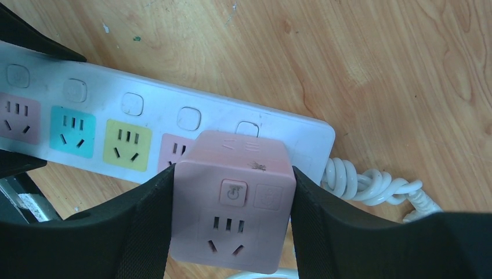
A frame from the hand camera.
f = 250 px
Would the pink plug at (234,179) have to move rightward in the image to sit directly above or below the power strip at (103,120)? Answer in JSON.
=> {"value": "no"}
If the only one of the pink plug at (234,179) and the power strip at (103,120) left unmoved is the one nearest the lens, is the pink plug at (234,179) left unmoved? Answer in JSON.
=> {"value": "yes"}
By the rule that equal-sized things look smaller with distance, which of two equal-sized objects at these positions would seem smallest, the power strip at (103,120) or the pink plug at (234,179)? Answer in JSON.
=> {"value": "the power strip"}
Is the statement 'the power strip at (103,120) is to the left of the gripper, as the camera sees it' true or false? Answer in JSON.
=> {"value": "true"}
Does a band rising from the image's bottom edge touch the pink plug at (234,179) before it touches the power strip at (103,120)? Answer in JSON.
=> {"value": "yes"}
